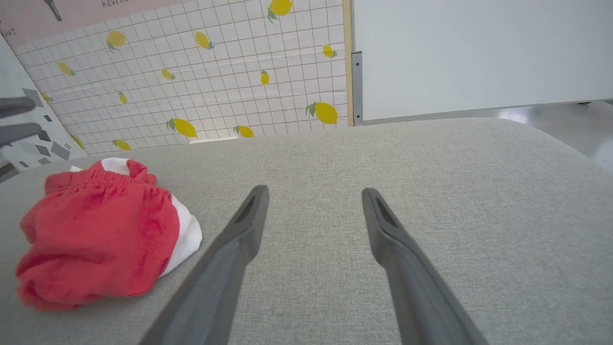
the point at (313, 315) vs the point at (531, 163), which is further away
point at (531, 163)
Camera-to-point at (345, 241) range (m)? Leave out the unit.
0.210
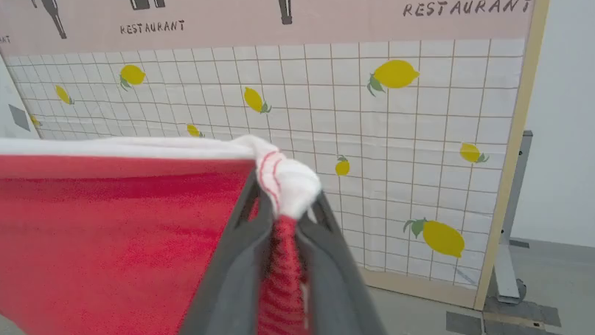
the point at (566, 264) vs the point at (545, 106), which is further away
point at (566, 264)
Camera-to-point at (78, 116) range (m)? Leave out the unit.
0.961
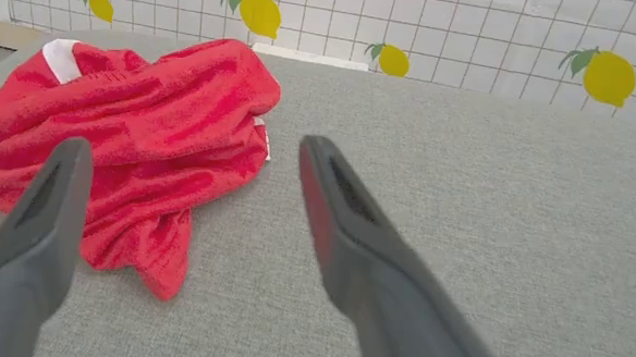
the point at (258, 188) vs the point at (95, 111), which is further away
point at (258, 188)
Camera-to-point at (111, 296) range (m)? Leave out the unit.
0.251
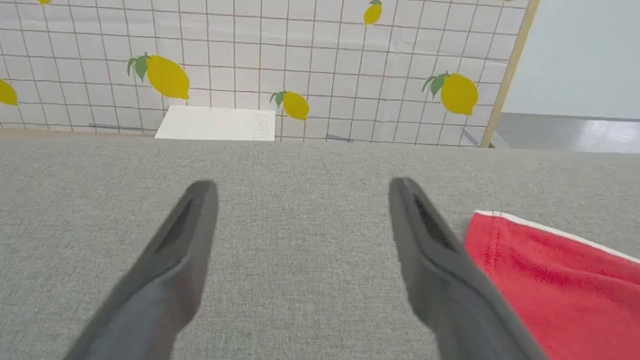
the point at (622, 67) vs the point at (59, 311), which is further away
point at (622, 67)
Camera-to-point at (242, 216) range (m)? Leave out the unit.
0.295
